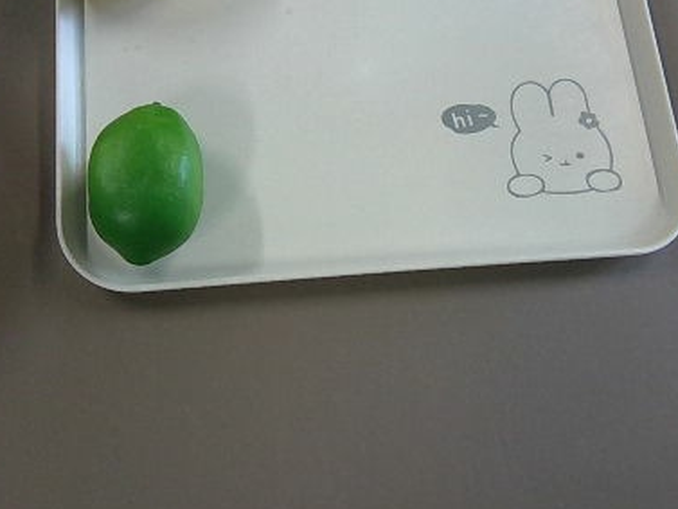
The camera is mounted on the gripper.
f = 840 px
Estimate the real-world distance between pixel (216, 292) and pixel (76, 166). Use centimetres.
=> I get 8.9 centimetres.
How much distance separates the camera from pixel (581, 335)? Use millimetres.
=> Depth: 406 millimetres.
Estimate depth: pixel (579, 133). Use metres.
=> Somewhere near 0.432 metres.
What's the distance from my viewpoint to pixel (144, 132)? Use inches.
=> 14.0 inches or so.
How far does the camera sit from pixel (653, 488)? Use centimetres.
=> Somewhere near 39.3 centimetres.
